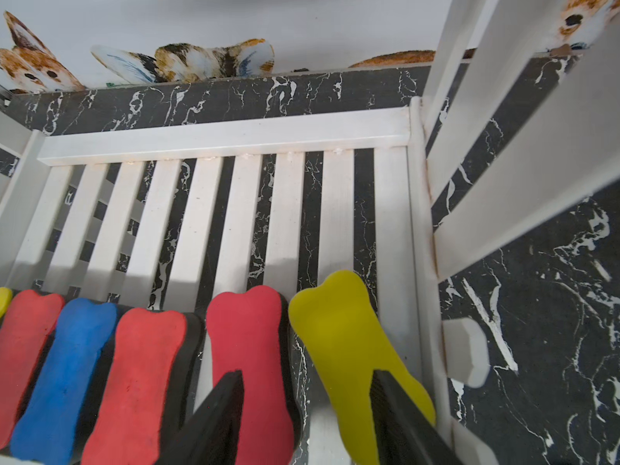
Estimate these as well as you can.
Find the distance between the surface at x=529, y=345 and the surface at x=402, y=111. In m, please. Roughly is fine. about 0.22m
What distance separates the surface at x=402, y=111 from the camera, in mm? about 161mm
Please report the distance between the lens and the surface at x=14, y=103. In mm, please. about 478mm
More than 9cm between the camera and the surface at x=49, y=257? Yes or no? yes
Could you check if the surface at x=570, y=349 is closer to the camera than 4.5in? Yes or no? no
